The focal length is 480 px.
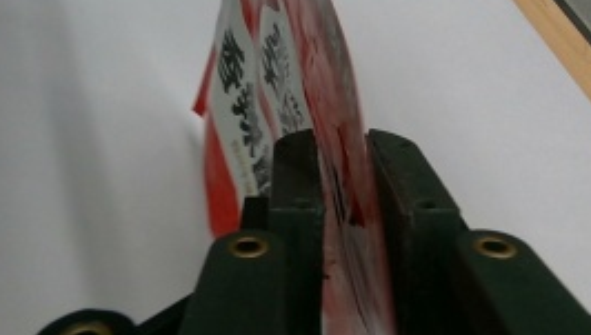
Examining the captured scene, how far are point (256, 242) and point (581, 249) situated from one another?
0.345 meters

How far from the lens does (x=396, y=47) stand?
398 millimetres

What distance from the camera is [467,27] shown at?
1.418ft

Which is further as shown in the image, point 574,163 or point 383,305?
point 574,163

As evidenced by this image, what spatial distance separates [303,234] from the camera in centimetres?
7.6

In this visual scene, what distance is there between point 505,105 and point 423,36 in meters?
0.090

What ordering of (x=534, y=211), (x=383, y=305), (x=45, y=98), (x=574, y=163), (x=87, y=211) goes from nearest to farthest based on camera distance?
(x=383, y=305)
(x=87, y=211)
(x=45, y=98)
(x=534, y=211)
(x=574, y=163)

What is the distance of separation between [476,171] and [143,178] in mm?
233

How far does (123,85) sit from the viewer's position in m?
0.320

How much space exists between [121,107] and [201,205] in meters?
0.086

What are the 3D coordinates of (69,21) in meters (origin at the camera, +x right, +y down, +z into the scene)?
(-0.160, -0.104, 0.335)

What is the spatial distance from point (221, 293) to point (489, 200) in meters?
0.320

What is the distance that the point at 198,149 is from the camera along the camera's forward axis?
31.0cm

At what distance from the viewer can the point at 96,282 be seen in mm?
259

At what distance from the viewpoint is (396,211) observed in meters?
0.078

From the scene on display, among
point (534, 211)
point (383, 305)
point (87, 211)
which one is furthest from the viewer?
point (534, 211)

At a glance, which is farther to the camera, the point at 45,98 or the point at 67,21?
the point at 67,21

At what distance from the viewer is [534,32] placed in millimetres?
451

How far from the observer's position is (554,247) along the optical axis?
0.337 metres

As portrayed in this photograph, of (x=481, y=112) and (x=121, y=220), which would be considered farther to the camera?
(x=481, y=112)

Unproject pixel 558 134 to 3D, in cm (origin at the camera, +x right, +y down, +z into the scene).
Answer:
(21.6, -2.7, 39.1)

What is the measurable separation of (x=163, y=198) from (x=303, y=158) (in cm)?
21.2

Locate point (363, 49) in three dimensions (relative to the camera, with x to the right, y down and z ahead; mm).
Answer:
(55, -96, 387)
